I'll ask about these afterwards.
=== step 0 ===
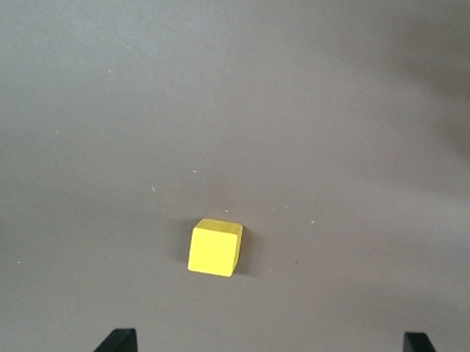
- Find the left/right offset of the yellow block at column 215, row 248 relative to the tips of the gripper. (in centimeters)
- left by 8.3 cm
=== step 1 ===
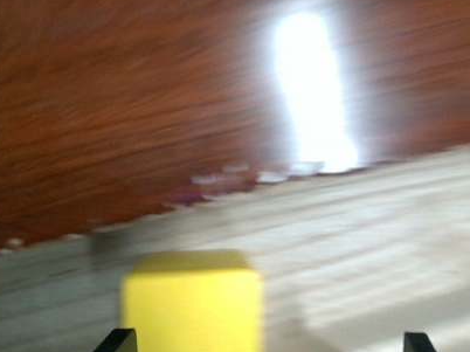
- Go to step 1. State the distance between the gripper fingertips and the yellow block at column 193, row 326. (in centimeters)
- 3.0 cm
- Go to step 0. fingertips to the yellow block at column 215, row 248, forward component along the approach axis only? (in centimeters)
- 32.8 cm
